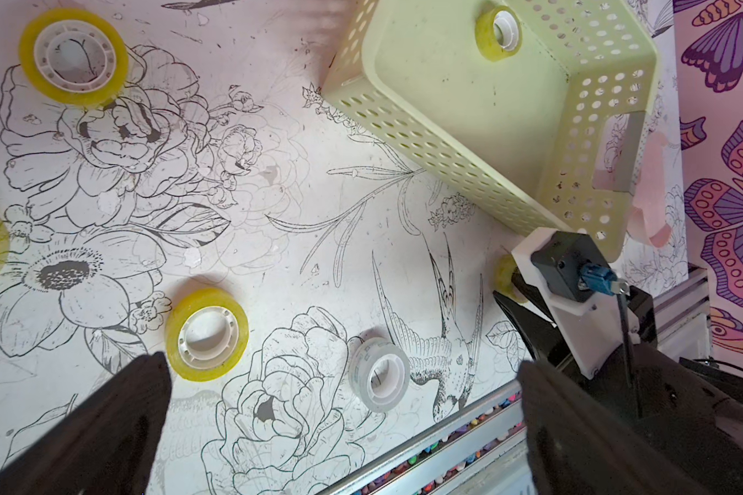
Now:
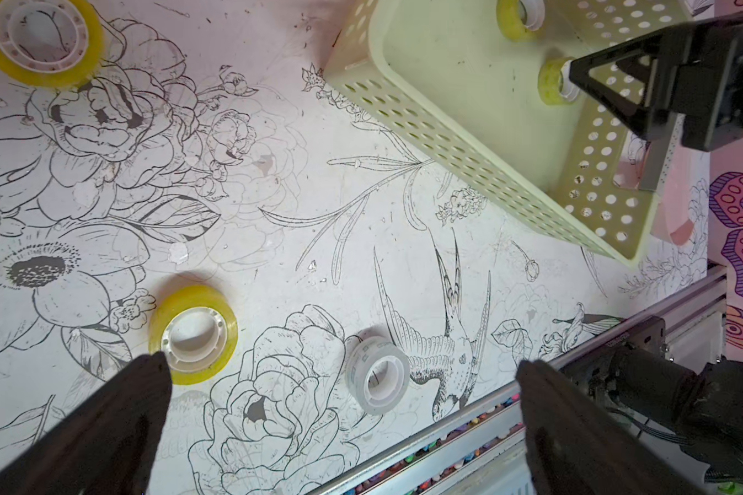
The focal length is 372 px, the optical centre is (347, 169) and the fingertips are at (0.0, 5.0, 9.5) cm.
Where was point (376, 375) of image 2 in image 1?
[378, 375]
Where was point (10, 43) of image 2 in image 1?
[47, 67]
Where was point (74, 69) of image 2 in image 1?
[102, 89]
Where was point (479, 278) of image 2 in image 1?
[471, 280]
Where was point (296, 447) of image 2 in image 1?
[304, 447]
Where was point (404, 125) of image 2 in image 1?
[395, 136]
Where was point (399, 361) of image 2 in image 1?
[399, 359]
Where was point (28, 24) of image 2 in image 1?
[61, 51]
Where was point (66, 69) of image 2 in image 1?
[95, 90]
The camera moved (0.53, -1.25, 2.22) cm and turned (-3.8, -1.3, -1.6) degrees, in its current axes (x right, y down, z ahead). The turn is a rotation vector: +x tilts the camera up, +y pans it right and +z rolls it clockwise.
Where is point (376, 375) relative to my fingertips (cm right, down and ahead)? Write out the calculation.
Same point in image 1: (378, 375)
Lens distortion: small
With the camera's turn undone = (378, 375) rotated by (3.8, 1.3, 1.6) degrees = (380, 345)
Parallax in y = 345 - 375 = -30 px
Pixels from centre = 345 - 169 = 176 px
Depth = (focal length * move down - pixels from centre * move ahead) / parallax = (372 * (-1.25) - 176 * 2.22) / (-30) = (-465 - 390.72) / (-30) = -855.72 / (-30) = 28.5 cm
Right of the camera ~ 2.2 cm
Down from the camera ~ 14.8 cm
Offset = (right, down, depth) - fingertips = (2.2, 14.8, 28.5) - (0.0, 5.0, 9.5) = (2.2, 9.8, 19.0) cm
Would closing now pinch that exact spot? no
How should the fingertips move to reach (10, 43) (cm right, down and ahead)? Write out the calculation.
Same point in image 1: (47, 67)
Lens distortion: small
With the camera's turn undone = (47, 67) rotated by (3.8, 1.3, 1.6) degrees = (58, 34)
Parallax in x = 58 - 10 = 48 px
Pixels from centre = 58 - 347 = -289 px
Depth = (focal length * move right - pixels from centre * move ahead) / parallax = (372 * 0.53 - (-289) * 2.22) / 48 = (197.16 - (-641.58)) / 48 = 838.74 / 48 = 17.5 cm
Right of the camera ~ -15.9 cm
Down from the camera ~ -5.6 cm
Offset = (right, down, depth) - fingertips = (-15.9, -5.6, 17.5) - (0.0, 5.0, 9.5) = (-15.9, -10.6, 8.0) cm
Would closing now pinch that exact spot? no
